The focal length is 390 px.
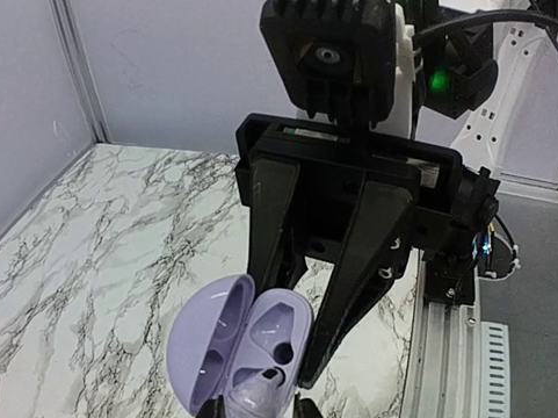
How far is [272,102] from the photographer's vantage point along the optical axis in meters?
0.713

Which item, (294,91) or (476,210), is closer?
(294,91)

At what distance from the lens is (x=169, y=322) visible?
0.466 meters

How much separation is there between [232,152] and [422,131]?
38.3cm

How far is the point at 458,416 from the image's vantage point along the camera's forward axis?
34.9 cm

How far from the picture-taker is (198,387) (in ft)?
0.345

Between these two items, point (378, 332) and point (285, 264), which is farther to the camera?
point (378, 332)

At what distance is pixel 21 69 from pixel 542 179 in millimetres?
1020

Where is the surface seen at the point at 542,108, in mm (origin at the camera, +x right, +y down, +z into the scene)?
(446, -168, 547)

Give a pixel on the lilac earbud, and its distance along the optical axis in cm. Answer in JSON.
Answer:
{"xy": [255, 395], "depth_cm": 11.0}

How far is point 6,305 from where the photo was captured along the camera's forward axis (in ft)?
1.595

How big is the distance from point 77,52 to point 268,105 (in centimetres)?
44.5

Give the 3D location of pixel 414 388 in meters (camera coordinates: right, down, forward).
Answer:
(0.150, 0.194, 0.381)

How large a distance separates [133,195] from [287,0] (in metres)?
0.633

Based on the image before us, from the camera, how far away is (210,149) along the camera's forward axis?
825 mm

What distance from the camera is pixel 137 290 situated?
50.5 centimetres

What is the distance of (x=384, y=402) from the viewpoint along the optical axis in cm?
37.1
